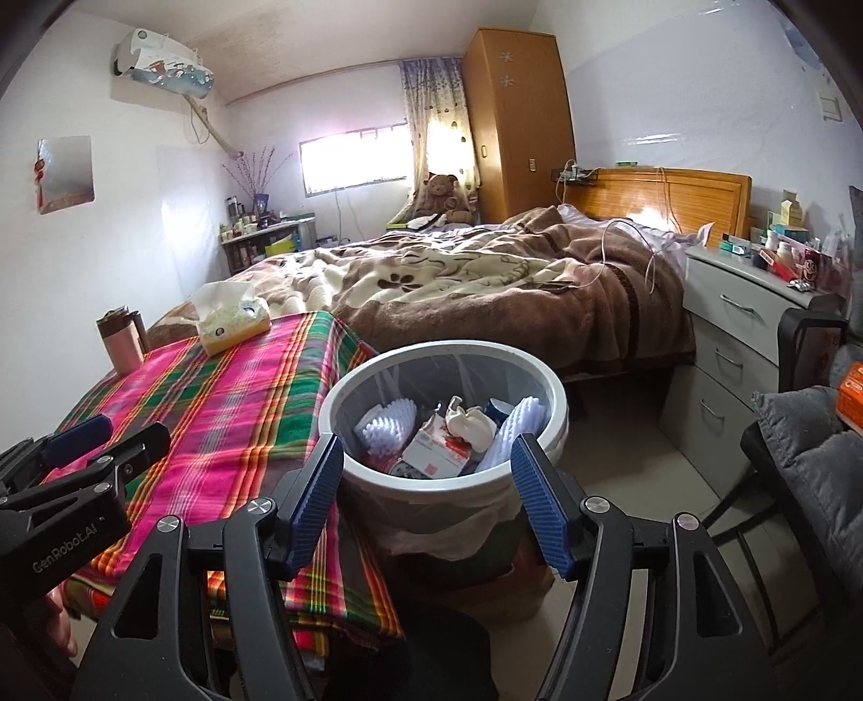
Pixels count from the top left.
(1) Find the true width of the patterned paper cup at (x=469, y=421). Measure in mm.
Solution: Probably around 34 millimetres.
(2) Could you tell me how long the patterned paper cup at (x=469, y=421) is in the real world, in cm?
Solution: That's around 5.2 centimetres.
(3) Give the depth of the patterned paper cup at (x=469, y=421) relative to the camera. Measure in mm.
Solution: Roughly 305 millimetres from the viewpoint.
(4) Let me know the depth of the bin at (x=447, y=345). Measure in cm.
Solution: Estimated at 42.0 centimetres.
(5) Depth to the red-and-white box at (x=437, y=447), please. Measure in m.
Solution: 0.282 metres.
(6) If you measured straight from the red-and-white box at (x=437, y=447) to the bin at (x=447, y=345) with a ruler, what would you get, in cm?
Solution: About 16.9 centimetres.
